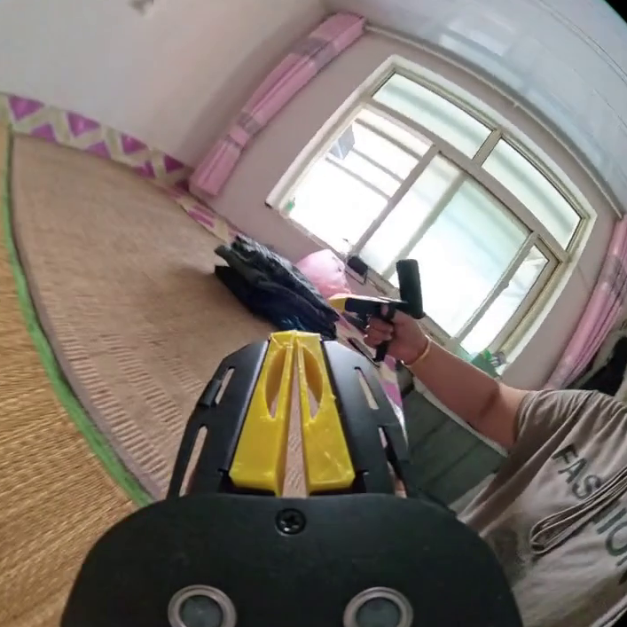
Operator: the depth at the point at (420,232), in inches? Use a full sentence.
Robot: The point at (420,232) is at a depth of 82.4 in.
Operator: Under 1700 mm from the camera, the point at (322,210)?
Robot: No.
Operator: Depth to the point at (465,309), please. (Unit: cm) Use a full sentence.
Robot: Looking through the camera, the point at (465,309) is about 207.5 cm away.
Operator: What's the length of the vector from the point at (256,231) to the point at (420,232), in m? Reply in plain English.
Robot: Straight-line distance, the point at (256,231) to the point at (420,232): 1.504 m.
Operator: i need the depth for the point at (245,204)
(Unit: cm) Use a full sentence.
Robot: The range from the camera to the point at (245,204) is 223.0 cm.
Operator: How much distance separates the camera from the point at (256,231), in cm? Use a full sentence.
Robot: The camera sees the point at (256,231) at a depth of 225.5 cm.
